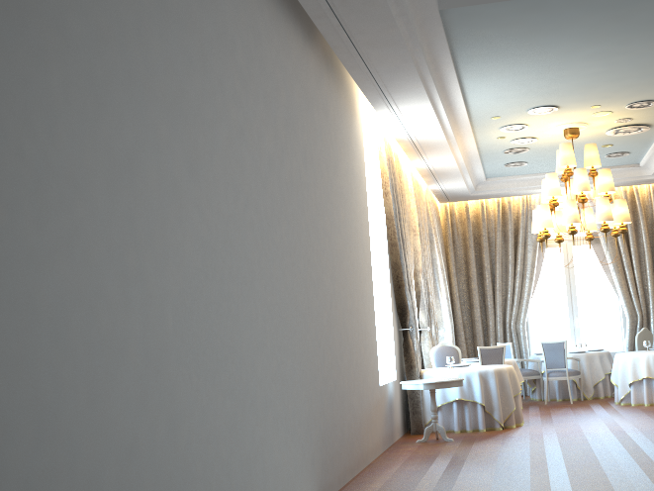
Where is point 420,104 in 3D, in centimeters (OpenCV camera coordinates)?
(111, -168, 1039)

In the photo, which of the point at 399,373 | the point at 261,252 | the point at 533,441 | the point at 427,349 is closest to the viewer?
the point at 261,252

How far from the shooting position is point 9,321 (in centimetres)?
314

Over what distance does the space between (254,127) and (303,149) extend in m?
1.43

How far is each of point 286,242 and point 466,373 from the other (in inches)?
229

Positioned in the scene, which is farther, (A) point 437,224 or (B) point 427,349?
(A) point 437,224

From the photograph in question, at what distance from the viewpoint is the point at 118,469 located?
12.6 ft

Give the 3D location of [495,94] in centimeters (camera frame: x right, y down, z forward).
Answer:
(214, -192, 1110)

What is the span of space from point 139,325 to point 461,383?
295 inches

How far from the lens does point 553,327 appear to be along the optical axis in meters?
24.3

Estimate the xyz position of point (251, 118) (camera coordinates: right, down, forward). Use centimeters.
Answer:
(-53, -90, 624)

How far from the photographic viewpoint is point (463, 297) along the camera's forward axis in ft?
60.0

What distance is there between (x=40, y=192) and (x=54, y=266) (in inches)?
11.7

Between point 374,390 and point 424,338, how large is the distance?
15.3 ft

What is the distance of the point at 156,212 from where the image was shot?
176 inches

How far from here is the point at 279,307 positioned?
6.54m

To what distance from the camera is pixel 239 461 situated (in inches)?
213

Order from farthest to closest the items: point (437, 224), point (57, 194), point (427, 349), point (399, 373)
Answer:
1. point (437, 224)
2. point (427, 349)
3. point (399, 373)
4. point (57, 194)

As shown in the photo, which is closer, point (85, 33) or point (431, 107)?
point (85, 33)

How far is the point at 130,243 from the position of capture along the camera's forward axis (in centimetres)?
414

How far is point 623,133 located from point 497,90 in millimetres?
3773

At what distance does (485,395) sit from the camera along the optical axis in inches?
472

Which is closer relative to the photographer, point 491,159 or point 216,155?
point 216,155
